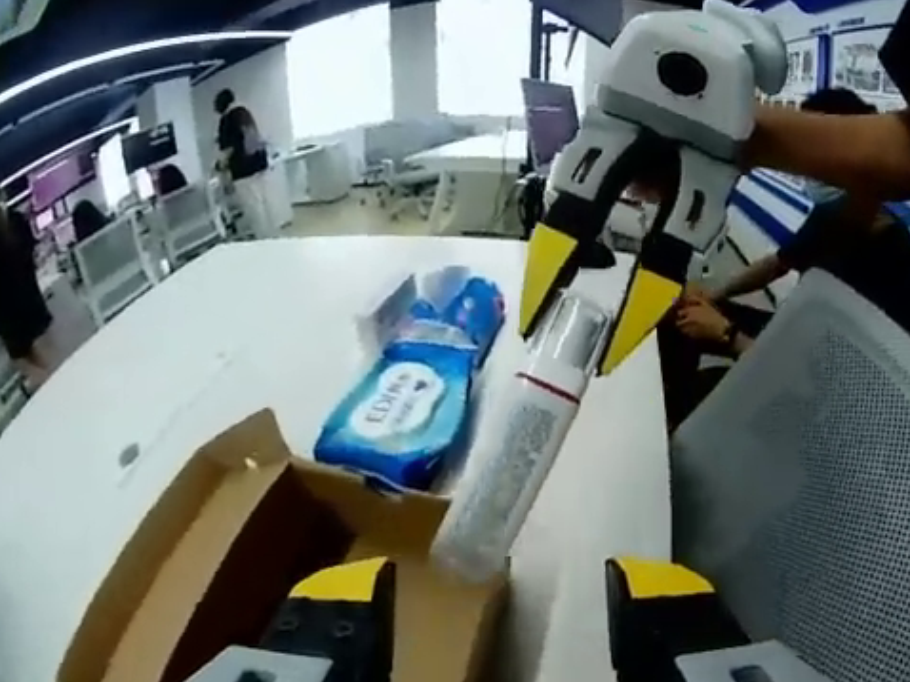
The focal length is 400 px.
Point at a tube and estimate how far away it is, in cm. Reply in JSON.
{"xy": [518, 437], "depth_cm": 14.4}
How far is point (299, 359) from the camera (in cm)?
47.7
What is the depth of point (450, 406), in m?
0.36
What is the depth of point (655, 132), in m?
0.16
